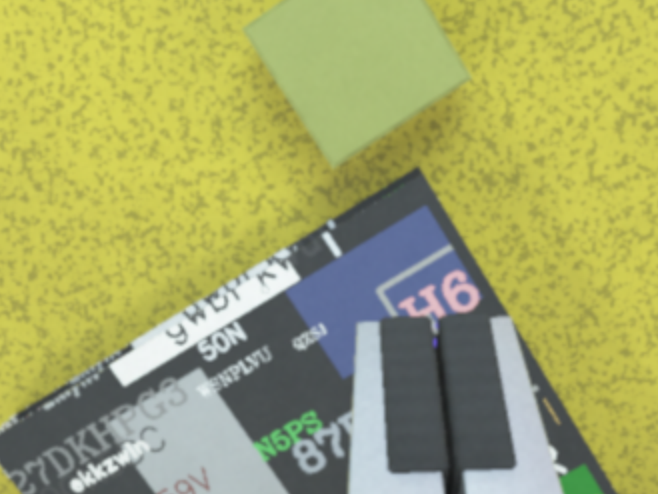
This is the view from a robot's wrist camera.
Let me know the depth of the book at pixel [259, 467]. 181 mm
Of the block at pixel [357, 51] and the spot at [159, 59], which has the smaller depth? the block at pixel [357, 51]
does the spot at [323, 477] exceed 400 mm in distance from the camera no
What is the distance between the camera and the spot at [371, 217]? 168 mm
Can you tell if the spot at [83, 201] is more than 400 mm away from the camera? no
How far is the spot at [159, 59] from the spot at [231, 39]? 17 mm
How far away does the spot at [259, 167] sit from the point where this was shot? 184 mm
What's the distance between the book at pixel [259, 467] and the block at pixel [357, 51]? 97 mm
